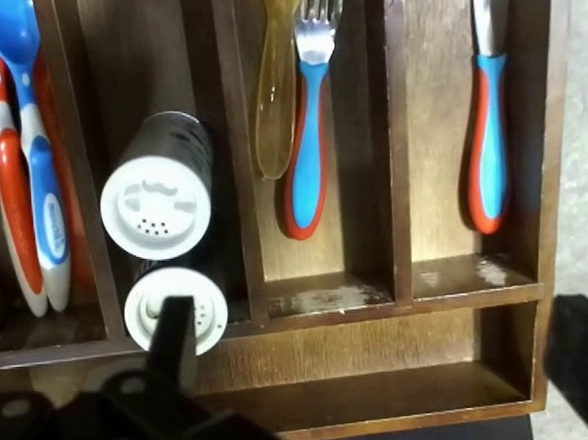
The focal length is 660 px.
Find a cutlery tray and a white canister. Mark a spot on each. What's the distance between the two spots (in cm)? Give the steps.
Cutlery tray: at (383, 341), depth ≈ 37.4 cm
White canister: at (156, 191), depth ≈ 24.1 cm
Gap in the image plane ≈ 13.4 cm
Depth gap = 37.4 − 24.1 = 13.3 cm
Straight-line distance = √(gap in the image plane² + depth gap²) = √(13.4² + 13.3²) = 18.9 cm
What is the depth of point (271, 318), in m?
0.318
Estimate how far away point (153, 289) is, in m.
0.253
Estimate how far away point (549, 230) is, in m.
0.308
